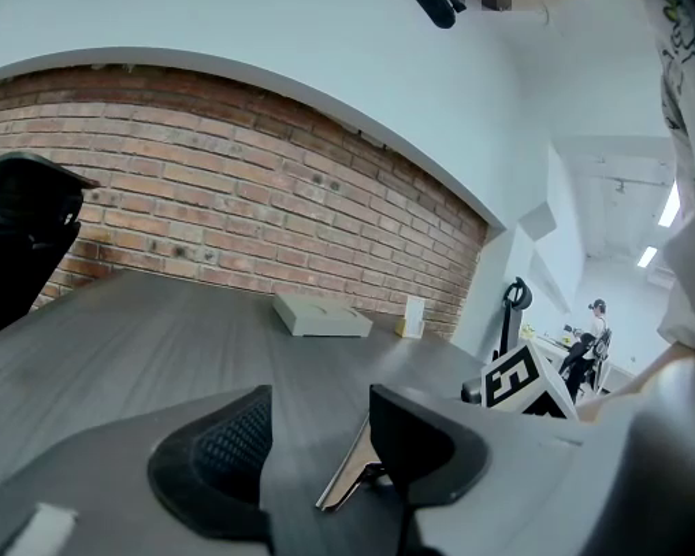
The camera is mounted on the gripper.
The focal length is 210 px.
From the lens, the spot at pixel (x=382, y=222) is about eighty-four centimetres away.
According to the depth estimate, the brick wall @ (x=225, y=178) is fifty-four centimetres from the camera.
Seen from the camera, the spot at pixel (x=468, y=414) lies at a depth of six centimetres.
